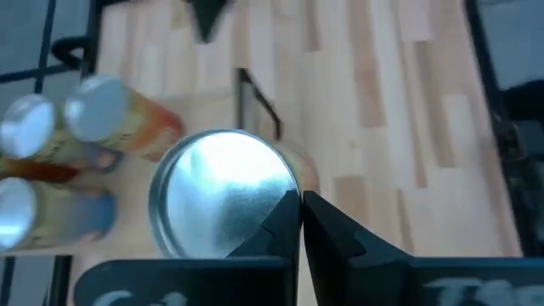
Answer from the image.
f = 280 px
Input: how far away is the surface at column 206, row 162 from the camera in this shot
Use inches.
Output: 4.7 in
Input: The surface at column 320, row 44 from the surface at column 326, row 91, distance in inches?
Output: 3.6 in
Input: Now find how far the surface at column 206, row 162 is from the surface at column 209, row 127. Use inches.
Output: 8.9 in
